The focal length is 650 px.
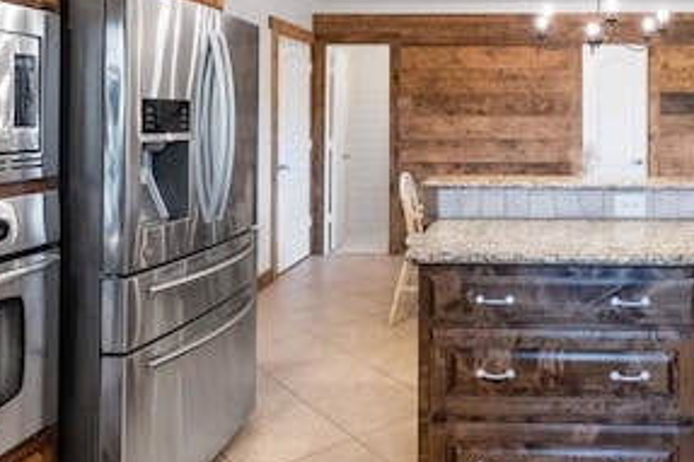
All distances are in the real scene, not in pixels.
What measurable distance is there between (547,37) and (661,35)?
1039 mm

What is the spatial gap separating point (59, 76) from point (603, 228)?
181 centimetres

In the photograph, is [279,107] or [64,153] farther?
[279,107]

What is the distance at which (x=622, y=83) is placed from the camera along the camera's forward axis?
5.46 m

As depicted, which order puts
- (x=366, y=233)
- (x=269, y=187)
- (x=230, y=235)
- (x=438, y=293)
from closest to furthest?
(x=438, y=293), (x=230, y=235), (x=269, y=187), (x=366, y=233)

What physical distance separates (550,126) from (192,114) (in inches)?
160

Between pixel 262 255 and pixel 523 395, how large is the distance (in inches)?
139

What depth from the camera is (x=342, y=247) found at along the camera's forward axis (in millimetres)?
6721

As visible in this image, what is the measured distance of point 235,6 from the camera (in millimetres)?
4558

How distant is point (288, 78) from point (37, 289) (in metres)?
3.80

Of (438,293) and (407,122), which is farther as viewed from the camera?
(407,122)

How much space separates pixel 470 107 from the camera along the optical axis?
19.1ft

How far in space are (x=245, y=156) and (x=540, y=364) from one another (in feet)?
4.61

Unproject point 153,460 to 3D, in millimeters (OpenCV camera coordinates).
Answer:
(-559, 693, 2369)

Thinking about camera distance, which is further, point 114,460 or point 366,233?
point 366,233

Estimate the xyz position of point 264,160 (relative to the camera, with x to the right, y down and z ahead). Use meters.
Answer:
(-0.58, -0.56, 5.24)

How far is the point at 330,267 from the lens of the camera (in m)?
5.91

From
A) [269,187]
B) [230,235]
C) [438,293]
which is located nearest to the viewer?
[438,293]

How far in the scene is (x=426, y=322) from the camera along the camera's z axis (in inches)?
79.8

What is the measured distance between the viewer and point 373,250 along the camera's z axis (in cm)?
656

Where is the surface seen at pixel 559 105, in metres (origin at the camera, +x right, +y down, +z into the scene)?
(1.92, -1.13, 5.57)

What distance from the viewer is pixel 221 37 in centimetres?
245

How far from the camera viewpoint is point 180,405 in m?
2.46
